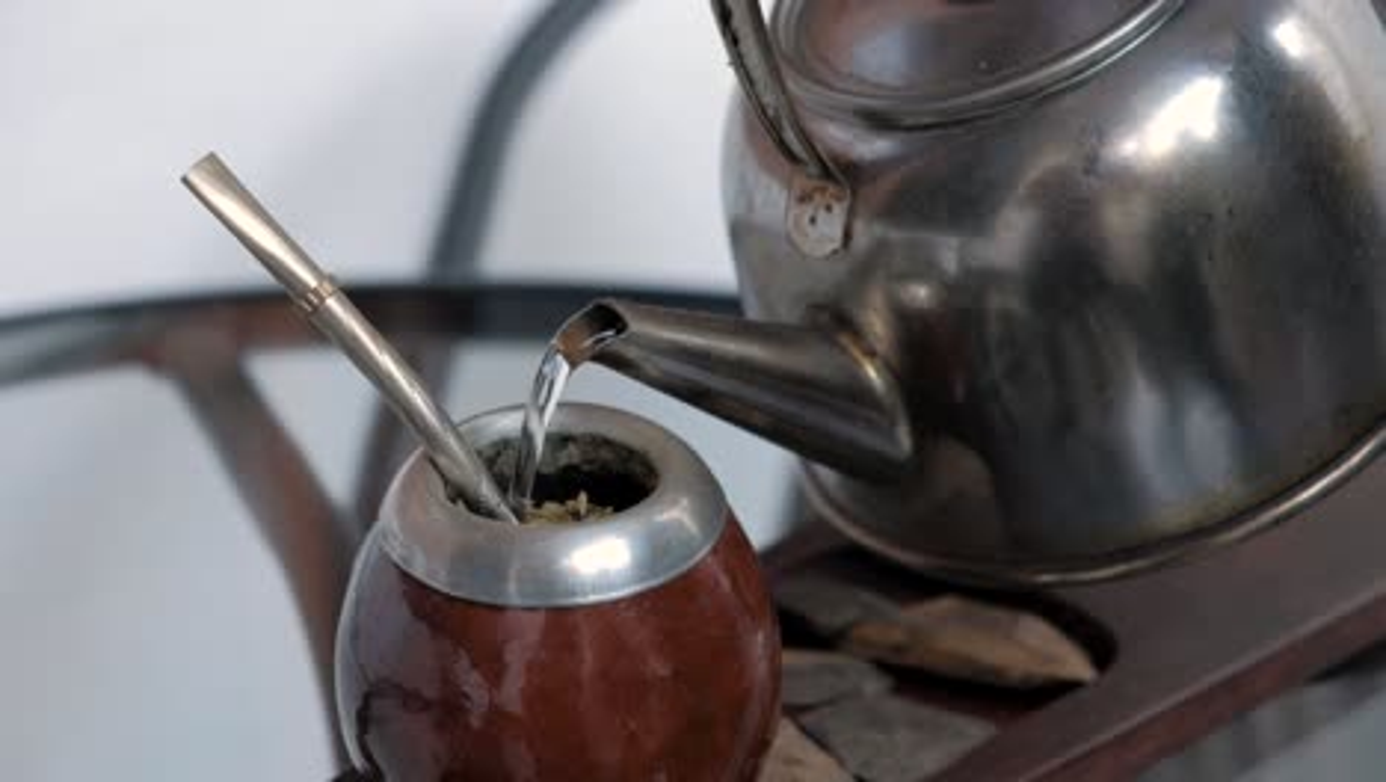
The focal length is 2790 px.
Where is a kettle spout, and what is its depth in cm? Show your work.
Position in the image: (765, 380)
Edges: (578, 315), (910, 433)
Size in pixels = √((910 - 578)² + (433 - 315)²) = 352 px
True size ≈ 7.6 cm
Depth = focal length · true size / size in pixels = 2790 · 7.6 / 352 = 60.2 cm
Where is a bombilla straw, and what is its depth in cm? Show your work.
Position in the image: (347, 333)
Edges: (199, 161), (513, 522)
Size in pixels = √((513 - 199)² + (522 - 161)²) = 478 px
True size ≈ 9.1 cm
Depth = focal length · true size / size in pixels = 2790 · 9.1 / 478 = 53.1 cm
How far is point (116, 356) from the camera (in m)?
0.784
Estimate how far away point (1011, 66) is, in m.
0.590
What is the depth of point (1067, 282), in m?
0.584
